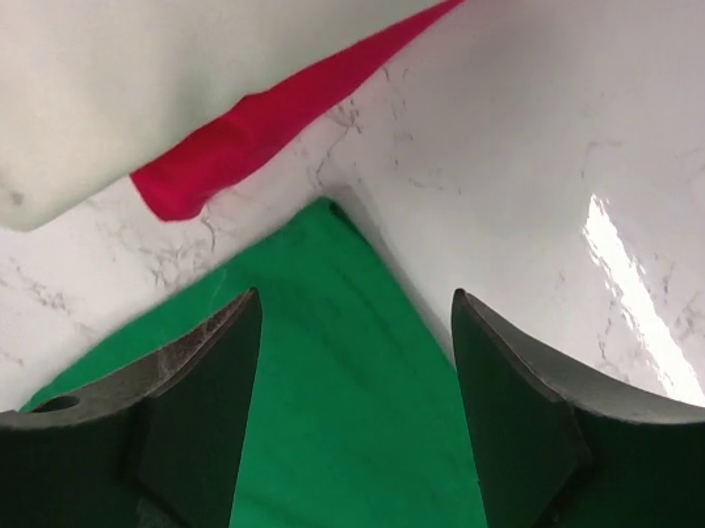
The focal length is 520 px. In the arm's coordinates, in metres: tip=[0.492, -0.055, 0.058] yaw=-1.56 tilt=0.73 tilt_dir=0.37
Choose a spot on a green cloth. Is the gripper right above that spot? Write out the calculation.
Green cloth: at (356, 462)
Going straight down, the gripper lands at: (389, 272)
Error right in the picture ≈ -0.014 m
Error up in the picture ≈ -0.083 m
Picture right, in the arm's axes = (cos(yaw), sin(yaw)) = (cos(-1.56), sin(-1.56)) = (0.011, -1.000)
Picture up, in the arm's axes = (-sin(yaw), cos(yaw)) = (1.000, 0.011)
Move = error right × picture right + error up × picture up = -0.014 × (0.011, -1.000) + (-0.083) × (1.000, 0.011) = (-0.083, 0.013) m
Target = tip + move = (0.492, -0.055) + (-0.083, 0.013) = (0.409, -0.042) m
Distance to move = √((-0.083)² + 0.013²) = 0.084 m
Lined up (within 0.02 m)? 0.084 ≥ 0.02, so no
